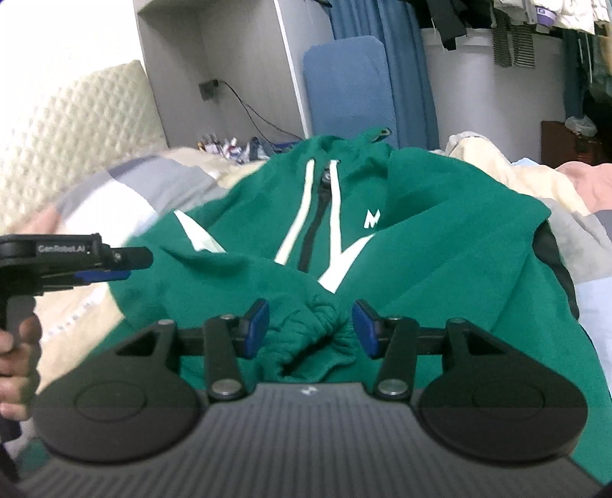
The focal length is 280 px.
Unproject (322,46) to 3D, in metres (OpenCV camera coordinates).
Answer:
(0.052, -0.871, 1.063)

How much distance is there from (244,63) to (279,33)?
240 mm

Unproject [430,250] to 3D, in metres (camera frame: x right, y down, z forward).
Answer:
(0.109, 0.010, 0.244)

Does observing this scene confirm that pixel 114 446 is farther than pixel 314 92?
No

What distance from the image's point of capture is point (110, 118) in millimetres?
759

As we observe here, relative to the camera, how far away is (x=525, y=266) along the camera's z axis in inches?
7.79

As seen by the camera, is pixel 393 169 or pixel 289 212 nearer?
pixel 393 169

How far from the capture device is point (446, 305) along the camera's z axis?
0.19 meters

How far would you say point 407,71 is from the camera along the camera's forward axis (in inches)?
63.95

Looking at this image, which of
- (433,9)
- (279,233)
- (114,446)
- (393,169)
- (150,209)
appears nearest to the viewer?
(114,446)

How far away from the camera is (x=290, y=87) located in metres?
1.19

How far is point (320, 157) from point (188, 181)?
31.1cm

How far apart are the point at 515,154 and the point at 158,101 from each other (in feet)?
8.00

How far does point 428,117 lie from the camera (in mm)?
1830

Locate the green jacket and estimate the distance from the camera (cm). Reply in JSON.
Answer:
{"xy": [421, 260], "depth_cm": 24.2}

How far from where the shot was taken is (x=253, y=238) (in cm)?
39.7

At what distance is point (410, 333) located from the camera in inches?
3.30

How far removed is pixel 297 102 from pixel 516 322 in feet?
4.25
